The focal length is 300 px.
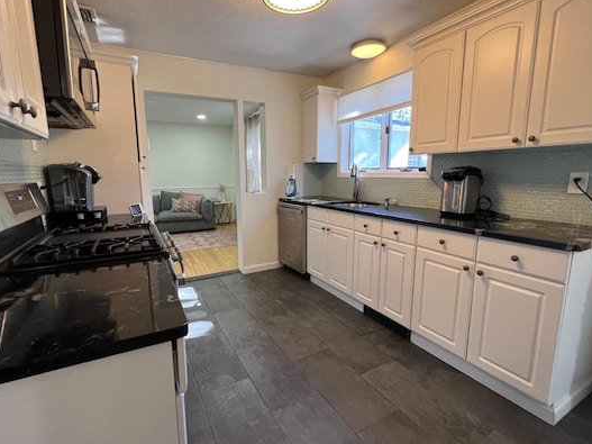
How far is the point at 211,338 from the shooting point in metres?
2.13

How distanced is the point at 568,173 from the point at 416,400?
1545 millimetres

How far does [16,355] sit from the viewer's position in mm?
543

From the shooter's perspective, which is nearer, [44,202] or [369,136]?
[44,202]

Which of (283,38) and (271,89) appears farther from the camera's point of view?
(271,89)

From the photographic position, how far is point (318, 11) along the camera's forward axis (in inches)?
82.7

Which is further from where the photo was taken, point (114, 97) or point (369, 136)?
point (369, 136)

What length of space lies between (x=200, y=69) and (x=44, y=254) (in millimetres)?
2493

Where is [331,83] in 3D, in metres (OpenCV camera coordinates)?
(0.41, -1.64, 3.50)

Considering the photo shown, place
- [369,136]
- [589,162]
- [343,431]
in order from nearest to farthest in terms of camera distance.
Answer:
[343,431]
[589,162]
[369,136]

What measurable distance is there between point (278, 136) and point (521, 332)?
2.84 meters

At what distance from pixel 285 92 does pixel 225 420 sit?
10.5 feet

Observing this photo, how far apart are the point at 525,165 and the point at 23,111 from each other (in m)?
2.51

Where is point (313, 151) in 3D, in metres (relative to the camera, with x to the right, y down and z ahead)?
(0.20, -0.83, 3.44)

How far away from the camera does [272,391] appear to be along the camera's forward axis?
1.65m

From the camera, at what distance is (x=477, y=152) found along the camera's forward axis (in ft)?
7.14

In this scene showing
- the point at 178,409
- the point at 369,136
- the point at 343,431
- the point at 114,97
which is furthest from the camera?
the point at 369,136

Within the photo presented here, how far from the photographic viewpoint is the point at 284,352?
199cm

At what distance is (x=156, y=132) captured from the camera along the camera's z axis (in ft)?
20.8

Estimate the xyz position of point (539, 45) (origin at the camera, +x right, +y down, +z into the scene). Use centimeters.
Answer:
(125, -91, 158)

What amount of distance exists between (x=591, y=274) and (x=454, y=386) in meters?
0.88

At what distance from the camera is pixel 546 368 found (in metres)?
1.43

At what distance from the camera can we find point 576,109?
4.86 feet
